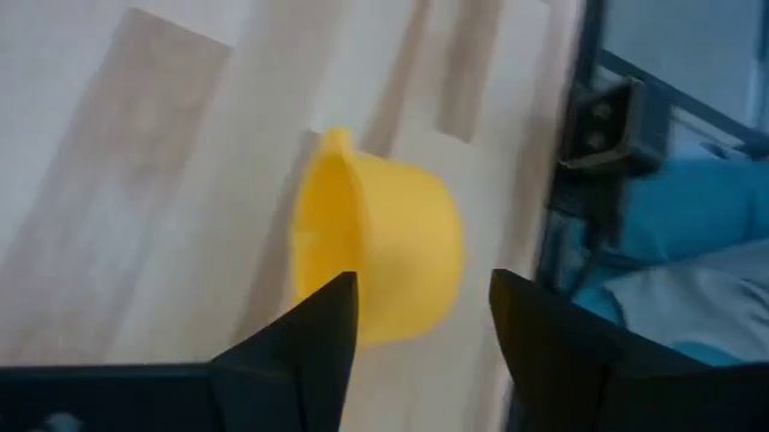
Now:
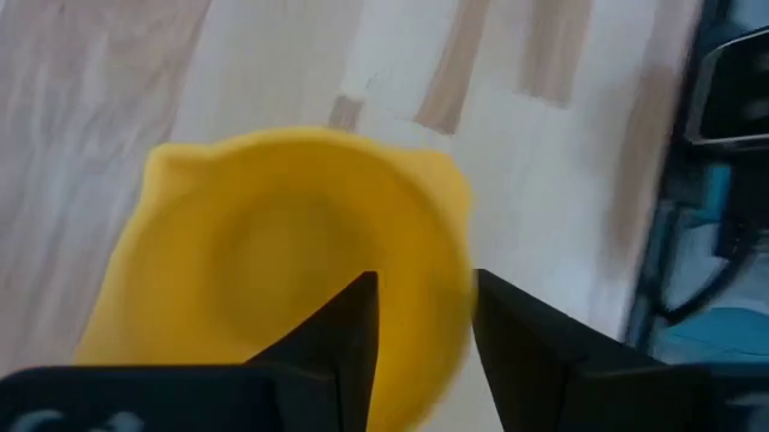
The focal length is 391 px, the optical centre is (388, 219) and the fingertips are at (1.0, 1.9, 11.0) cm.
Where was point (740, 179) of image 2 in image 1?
[598, 192]
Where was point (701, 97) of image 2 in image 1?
[571, 135]
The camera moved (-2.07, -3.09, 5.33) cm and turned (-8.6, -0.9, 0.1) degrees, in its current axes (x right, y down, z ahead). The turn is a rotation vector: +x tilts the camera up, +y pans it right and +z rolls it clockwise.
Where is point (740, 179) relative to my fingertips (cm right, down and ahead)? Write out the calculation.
Match in image 1: (598, 192)
Lens distortion: small
With the camera's turn undone = (598, 192) rotated by (8.6, 0.9, -0.1) degrees = (611, 131)
Parallax in x = 611 − 740 = -129 px
Pixels from centre = 611 − 388 = 223 px
Depth = (focal length × move right − pixels from centre × move ahead) ÷ parallax = (391 × (-2.07) − 223 × 5.33) ÷ (-129) = (-809.37 − 1188.59) ÷ (-129) = -1997.96 ÷ (-129) = 15.5 cm
Right of the camera ≈ 14.2 cm
Down from the camera ≈ -1.6 cm
From the fingertips = (right, down, depth) − fingertips = (14.2, -1.6, 15.5) − (1.0, 1.9, 11.0) = (13.2, -3.5, 4.5) cm
Is that point where the fingertips would close? no
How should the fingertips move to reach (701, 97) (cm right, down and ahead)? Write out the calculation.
Match in image 1: (571, 135)
Lens distortion: small
With the camera's turn undone = (571, 135) rotated by (8.6, 0.9, -0.1) degrees = (587, 70)
Parallax in x = 587 − 701 = -114 px
Pixels from centre = 587 − 388 = 199 px
Depth = (focal length × move right − pixels from centre × move ahead) ÷ parallax = (391 × (-2.07) − 199 × 5.33) ÷ (-114) = (-809.37 − 1060.67) ÷ (-114) = -1870.04 ÷ (-114) = 16.4 cm
Right of the camera ≈ 13.3 cm
Down from the camera ≈ -5.2 cm
From the fingertips = (right, down, depth) − fingertips = (13.3, -5.2, 16.4) − (1.0, 1.9, 11.0) = (12.3, -7.1, 5.4) cm
Is that point where the fingertips would close? no
